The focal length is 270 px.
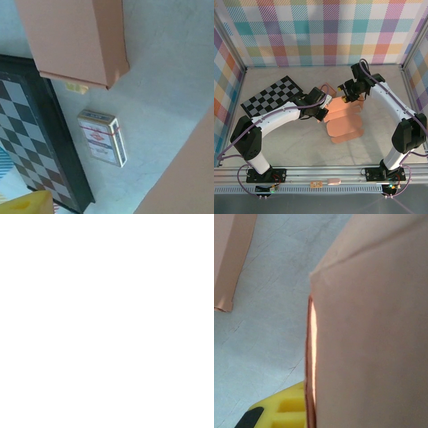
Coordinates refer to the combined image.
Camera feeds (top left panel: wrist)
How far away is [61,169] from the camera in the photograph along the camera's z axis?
0.48m

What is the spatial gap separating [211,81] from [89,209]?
0.48 metres

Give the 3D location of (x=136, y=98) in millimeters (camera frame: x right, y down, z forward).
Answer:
(36, -11, 330)

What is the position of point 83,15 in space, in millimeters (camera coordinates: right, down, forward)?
(-21, -83, 242)

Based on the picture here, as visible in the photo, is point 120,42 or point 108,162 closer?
point 120,42

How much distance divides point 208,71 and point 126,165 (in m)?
0.23

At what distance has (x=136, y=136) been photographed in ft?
1.23

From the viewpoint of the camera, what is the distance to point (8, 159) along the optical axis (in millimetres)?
774

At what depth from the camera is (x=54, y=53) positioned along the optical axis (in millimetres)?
294

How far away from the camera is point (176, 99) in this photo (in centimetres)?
29.7

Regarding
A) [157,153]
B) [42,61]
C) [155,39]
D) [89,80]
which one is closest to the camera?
[155,39]

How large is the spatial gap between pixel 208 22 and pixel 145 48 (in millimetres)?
69

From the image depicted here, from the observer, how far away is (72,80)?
308 millimetres

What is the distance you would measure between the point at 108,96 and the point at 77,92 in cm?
5.5

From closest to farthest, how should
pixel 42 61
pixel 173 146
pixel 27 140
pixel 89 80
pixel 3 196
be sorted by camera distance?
pixel 89 80
pixel 42 61
pixel 173 146
pixel 27 140
pixel 3 196

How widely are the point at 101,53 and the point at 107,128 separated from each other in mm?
137

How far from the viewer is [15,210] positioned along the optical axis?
0.08 meters

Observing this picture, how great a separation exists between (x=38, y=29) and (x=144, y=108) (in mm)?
155

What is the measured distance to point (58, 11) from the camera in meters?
0.25

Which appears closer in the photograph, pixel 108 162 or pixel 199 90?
pixel 199 90

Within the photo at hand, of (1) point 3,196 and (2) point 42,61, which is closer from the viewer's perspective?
(2) point 42,61

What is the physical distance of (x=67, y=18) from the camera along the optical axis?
253 mm

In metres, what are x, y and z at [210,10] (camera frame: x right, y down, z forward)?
(0.086, -0.080, 0.221)
